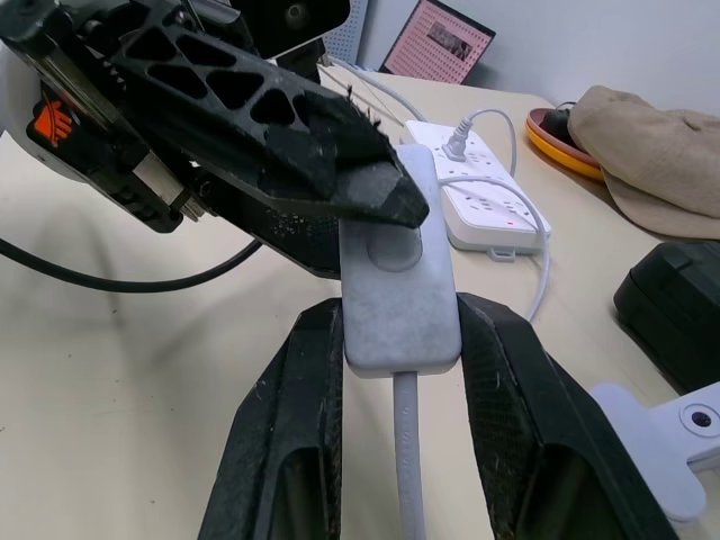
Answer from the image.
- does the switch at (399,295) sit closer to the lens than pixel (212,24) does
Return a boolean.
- true
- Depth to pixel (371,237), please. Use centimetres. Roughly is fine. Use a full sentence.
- In camera coordinates, pixel (371,237) has a depth of 9 cm.
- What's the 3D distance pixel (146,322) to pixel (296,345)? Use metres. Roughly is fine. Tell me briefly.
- Straight-line distance, pixel (146,322) to pixel (296,345): 0.18 m.
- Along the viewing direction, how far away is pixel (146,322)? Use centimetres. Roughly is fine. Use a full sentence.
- Pixel (146,322) lies at roughly 23 cm from the camera.
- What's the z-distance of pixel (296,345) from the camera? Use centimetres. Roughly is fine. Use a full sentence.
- In this image, the depth of pixel (296,345) is roughly 8 cm.
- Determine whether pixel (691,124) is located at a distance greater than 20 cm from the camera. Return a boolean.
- true
